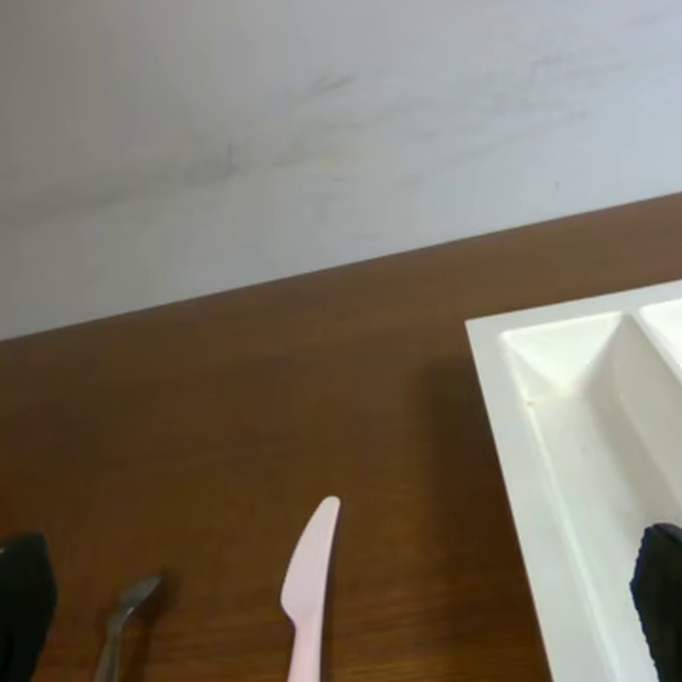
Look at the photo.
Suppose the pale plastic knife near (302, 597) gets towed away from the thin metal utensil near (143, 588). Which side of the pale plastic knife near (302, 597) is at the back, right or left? left
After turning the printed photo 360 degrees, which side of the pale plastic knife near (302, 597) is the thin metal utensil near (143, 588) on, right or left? left
